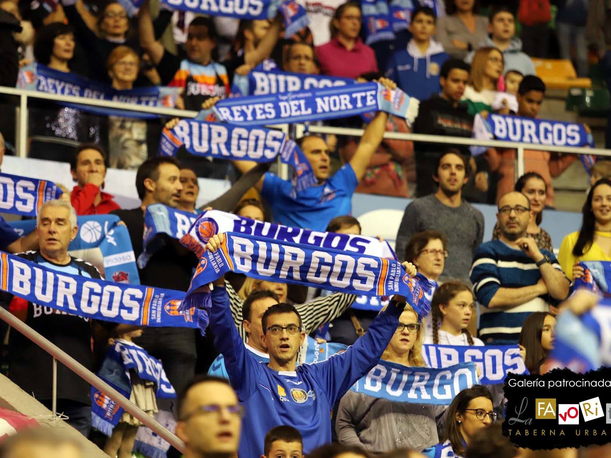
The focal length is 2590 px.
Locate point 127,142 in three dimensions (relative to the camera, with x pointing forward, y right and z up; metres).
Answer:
(20.79, -1.42, 0.70)

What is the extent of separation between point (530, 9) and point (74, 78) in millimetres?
8976

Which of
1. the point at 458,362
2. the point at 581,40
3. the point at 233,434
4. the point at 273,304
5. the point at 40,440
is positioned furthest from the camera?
the point at 581,40

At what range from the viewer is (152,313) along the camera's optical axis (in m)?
15.7

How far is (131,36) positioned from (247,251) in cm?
1040

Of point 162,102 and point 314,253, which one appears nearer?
point 314,253

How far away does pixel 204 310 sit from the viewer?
562 inches

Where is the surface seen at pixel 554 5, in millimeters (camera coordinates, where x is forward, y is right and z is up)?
(30639, 2943, 2645)

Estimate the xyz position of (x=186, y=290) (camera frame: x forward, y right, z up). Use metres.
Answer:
(16.93, -0.78, -0.40)

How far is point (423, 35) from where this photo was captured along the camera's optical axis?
2505 centimetres

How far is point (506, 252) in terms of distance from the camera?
18.6 metres

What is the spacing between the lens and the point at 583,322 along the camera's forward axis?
900 cm

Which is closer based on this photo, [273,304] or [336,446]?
[336,446]

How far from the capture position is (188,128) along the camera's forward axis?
790 inches

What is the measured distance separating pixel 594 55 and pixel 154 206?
13072 millimetres

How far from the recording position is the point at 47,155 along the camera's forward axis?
810 inches

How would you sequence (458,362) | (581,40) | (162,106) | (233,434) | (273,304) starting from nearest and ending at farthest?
(233,434) → (273,304) → (458,362) → (162,106) → (581,40)

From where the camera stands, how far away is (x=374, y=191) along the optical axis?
21.8m

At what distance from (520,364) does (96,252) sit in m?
2.84

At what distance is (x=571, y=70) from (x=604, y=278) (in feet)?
36.8

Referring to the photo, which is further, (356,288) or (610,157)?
(610,157)

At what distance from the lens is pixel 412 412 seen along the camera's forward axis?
50.2 ft

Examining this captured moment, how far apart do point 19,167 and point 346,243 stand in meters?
4.98
